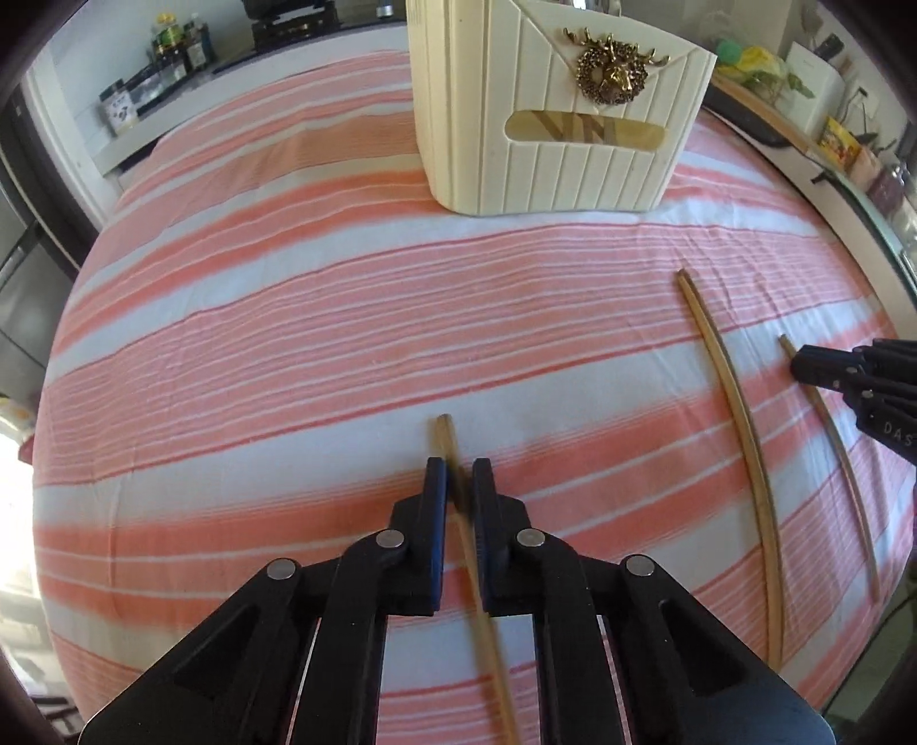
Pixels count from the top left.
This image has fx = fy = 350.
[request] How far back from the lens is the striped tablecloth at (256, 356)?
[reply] Maybe 14 cm.
